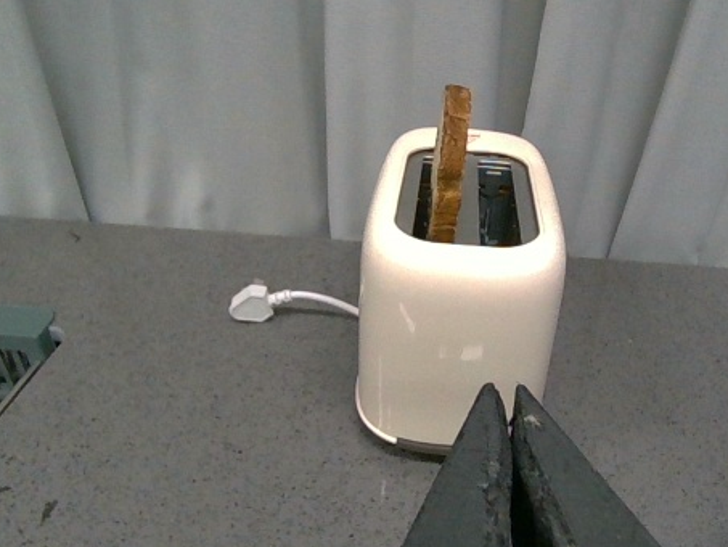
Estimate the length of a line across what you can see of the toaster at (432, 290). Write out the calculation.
Physical size ~ 12.1 cm
Edge pixels: (360, 286), (559, 297)
Apparent size = sqrt((559 - 360)**2 + (297 - 286)**2) = 199 px
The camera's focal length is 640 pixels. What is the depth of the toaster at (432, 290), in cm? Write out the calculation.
Distance = focal length * physical size / apparent size = 640 * 12.1 / 199 = 38.9 cm
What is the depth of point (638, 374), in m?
0.55
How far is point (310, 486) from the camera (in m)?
0.43
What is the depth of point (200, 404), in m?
0.48
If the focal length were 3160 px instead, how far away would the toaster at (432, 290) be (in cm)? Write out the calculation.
Distance = focal length * physical size / apparent size = 3160 * 12.1 / 199 = 192.1 cm
